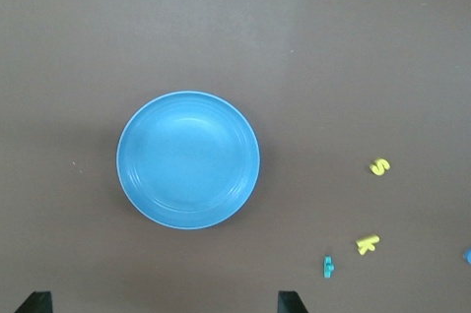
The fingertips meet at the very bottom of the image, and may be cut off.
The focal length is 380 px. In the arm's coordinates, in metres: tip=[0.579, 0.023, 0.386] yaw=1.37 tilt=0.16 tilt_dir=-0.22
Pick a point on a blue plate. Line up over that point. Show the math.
Blue plate: at (188, 149)
Where the gripper would land: (183, 133)
Error right in the image: about 0.008 m
Error up in the image: about -0.023 m
Image right, in the arm's axes = (cos(yaw), sin(yaw)) = (cos(1.37), sin(1.37)) = (0.199, 0.980)
Image up, in the arm's axes = (-sin(yaw), cos(yaw)) = (-0.980, 0.199)
Move = error right * image right + error up * image up = 0.008 * (0.199, 0.980) + (-0.023) * (-0.980, 0.199) = (0.024, 0.003) m
Target = tip + move = (0.579, 0.023) + (0.024, 0.003) = (0.603, 0.026) m
Distance to move = sqrt(0.024^2 + 0.003^2) = 0.024 m
Lined up before the move (within 0.02 m)? 0.024 >= 0.02, so no
